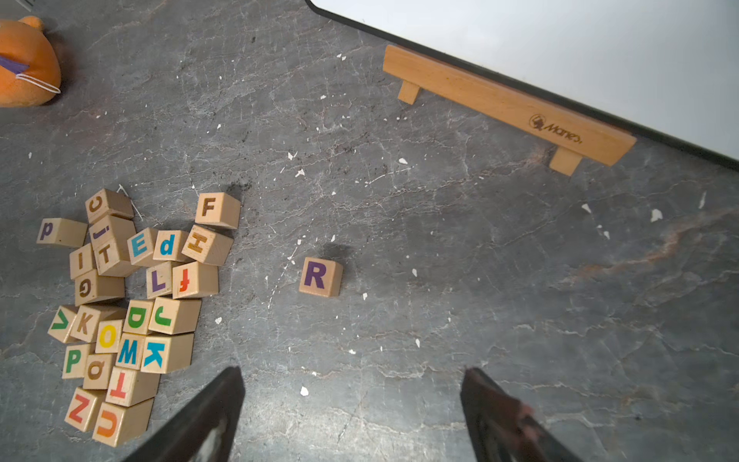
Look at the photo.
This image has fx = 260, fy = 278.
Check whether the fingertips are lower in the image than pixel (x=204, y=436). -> no
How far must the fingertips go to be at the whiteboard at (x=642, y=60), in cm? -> 23.0 cm
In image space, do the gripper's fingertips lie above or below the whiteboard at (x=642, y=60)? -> below
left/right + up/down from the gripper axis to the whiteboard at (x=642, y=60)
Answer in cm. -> right: 16.8 cm, up: 10.4 cm
